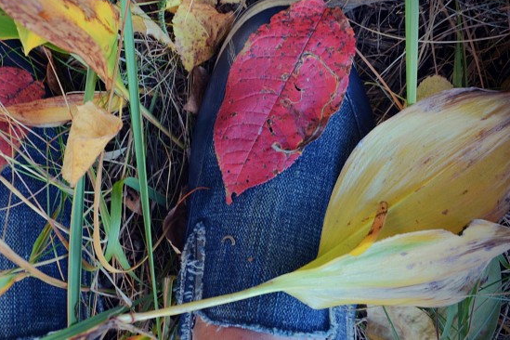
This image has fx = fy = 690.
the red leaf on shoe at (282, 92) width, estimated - 6.1 centimetres
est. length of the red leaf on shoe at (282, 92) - 12.3 centimetres
